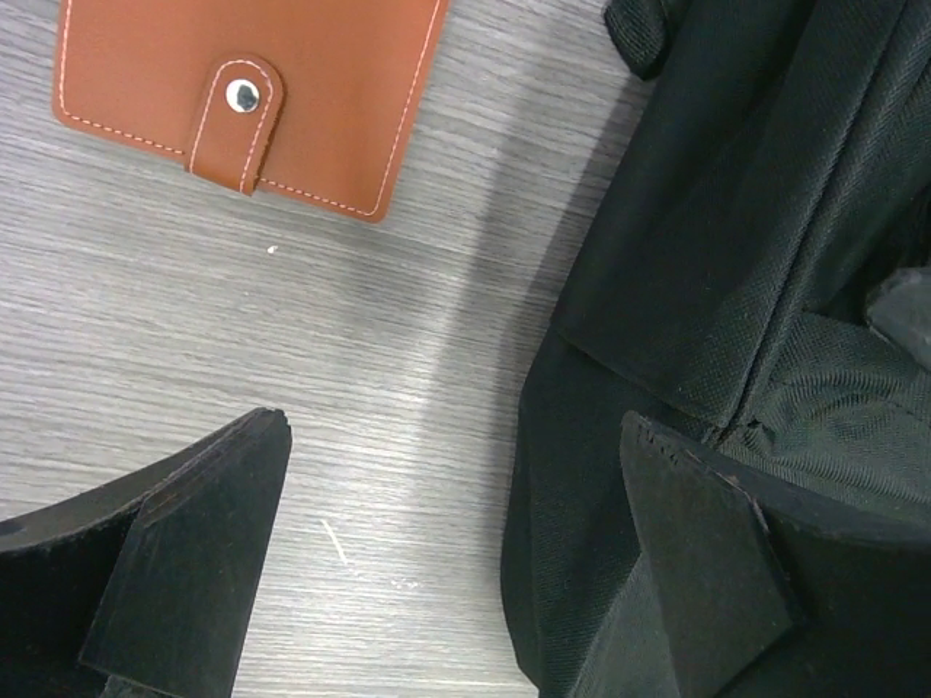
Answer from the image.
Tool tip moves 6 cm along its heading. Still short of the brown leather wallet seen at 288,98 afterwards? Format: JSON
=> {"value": true}
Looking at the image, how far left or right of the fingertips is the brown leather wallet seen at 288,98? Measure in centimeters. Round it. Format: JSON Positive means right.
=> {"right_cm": -5}
